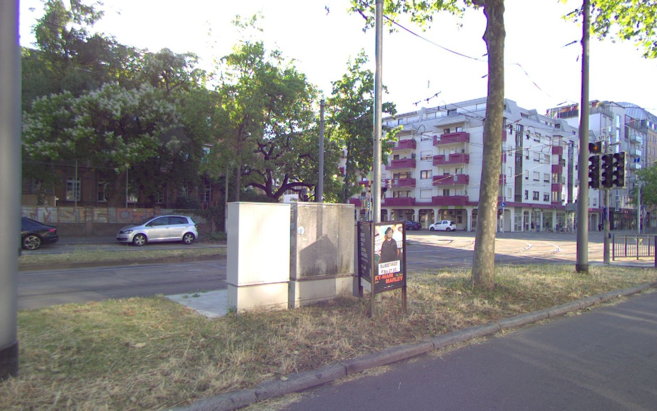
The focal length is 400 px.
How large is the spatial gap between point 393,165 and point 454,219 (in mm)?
12172

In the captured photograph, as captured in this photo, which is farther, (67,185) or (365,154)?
(67,185)

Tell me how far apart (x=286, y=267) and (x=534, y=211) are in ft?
207

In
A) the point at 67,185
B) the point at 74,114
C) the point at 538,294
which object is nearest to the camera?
the point at 538,294

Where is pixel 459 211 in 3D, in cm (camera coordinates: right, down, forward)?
(1955, 90, 5992)

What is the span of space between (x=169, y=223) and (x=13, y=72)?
1901 centimetres

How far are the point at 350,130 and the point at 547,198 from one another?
46917mm

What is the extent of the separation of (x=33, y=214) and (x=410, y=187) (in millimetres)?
49201

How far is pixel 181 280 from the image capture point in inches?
352

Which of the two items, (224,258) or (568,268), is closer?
(224,258)

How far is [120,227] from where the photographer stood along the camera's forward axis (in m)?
19.7

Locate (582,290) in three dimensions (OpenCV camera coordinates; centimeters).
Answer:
(468, 150, 748)

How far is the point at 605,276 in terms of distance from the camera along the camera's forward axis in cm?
897

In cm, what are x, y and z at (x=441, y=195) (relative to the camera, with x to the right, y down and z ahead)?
(1580, -138, 5622)

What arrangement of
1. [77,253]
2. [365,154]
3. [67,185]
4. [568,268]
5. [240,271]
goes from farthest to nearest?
[67,185] → [365,154] → [77,253] → [568,268] → [240,271]

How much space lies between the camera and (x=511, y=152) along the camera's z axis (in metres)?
55.9

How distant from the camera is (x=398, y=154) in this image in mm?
63009

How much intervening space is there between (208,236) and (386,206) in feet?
144

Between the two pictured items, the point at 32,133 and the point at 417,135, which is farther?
the point at 417,135

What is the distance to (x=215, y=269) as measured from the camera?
10.7 meters

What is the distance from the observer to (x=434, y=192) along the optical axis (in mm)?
58678

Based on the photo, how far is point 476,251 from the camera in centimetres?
715

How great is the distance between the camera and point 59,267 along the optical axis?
34.2 feet
